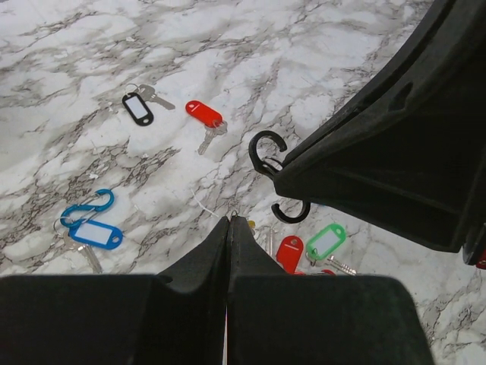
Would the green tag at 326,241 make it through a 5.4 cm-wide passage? Yes.
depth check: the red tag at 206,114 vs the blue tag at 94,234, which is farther Farther: the red tag
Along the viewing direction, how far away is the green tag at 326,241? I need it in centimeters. 30.2 cm, roughly.
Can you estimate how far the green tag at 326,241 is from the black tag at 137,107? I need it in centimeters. Roughly 25.7 cm.
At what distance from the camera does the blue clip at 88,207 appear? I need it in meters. Maybe 0.282 m.
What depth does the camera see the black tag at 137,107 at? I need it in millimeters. The depth is 342 mm.
